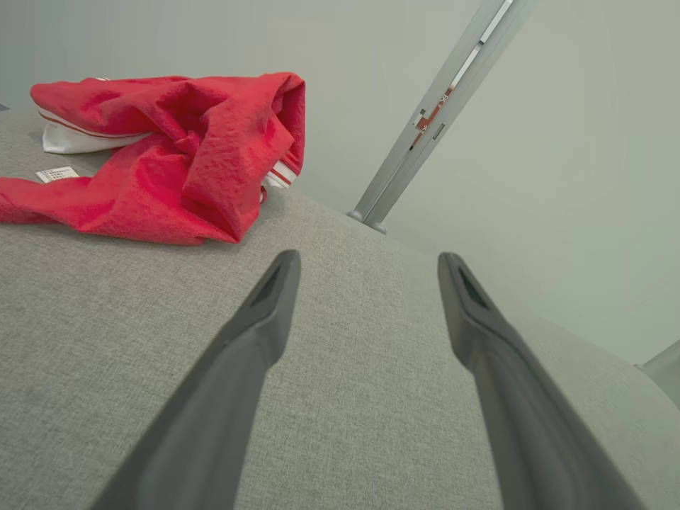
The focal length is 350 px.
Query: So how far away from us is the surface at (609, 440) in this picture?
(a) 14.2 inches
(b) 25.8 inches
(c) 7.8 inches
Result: (a) 14.2 inches
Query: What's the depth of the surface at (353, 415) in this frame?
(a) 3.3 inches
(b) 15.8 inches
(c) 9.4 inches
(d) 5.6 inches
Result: (c) 9.4 inches
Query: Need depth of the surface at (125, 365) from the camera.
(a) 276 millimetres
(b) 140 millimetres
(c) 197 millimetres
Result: (c) 197 millimetres
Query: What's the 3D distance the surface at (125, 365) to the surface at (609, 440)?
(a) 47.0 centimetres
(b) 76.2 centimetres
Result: (a) 47.0 centimetres
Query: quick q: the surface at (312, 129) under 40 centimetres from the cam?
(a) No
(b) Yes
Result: (a) No
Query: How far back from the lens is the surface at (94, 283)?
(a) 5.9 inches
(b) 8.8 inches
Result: (b) 8.8 inches
